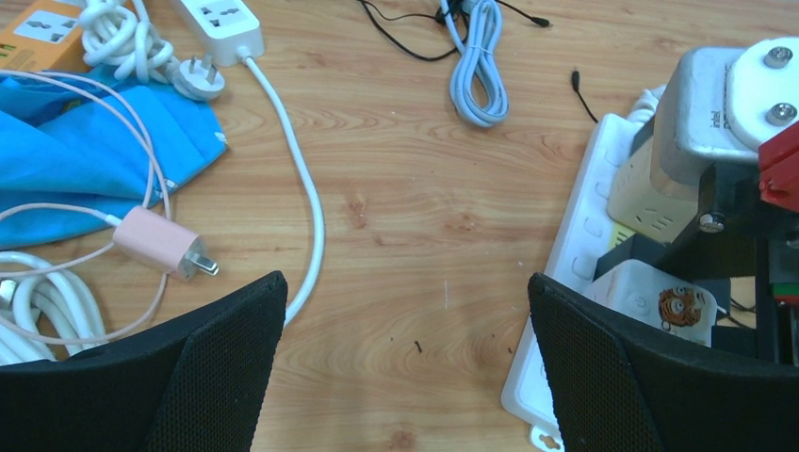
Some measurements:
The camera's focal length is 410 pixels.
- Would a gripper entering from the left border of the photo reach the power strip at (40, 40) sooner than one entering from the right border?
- Yes
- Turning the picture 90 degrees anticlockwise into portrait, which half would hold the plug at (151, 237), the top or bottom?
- Bottom
